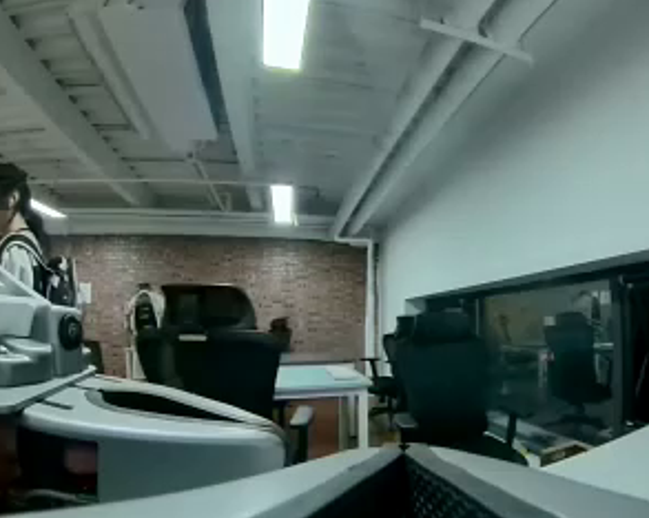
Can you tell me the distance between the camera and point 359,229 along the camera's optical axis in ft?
13.324

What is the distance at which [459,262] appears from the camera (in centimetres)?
242.1

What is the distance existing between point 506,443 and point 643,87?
5.862 ft

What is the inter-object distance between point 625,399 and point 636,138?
1.262 metres

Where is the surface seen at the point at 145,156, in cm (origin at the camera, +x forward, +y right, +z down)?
(342.9, -190.8, -107.5)

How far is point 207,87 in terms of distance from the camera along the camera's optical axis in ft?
7.161

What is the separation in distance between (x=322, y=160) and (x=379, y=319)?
210.4cm

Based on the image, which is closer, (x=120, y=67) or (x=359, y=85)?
(x=120, y=67)

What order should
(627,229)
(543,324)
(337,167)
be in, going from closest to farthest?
1. (627,229)
2. (543,324)
3. (337,167)

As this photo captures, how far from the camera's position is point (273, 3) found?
1.214 m

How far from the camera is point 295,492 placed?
7.0cm

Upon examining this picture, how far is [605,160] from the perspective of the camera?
1.142 metres

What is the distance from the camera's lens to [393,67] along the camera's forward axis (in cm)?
226.5

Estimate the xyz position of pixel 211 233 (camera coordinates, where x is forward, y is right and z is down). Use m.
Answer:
(4.172, -1.391, -0.315)

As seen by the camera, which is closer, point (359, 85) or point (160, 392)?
point (160, 392)

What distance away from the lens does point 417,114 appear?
2.100m

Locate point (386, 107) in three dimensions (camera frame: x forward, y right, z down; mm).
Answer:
(2710, 487, -1303)

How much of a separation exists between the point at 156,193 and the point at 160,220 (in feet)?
1.339

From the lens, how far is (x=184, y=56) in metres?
1.776

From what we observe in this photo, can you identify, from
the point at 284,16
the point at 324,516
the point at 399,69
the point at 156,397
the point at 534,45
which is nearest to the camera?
the point at 324,516

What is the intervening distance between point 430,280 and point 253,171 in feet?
6.509

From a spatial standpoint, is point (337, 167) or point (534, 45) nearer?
point (534, 45)

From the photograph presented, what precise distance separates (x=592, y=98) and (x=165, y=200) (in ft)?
14.854
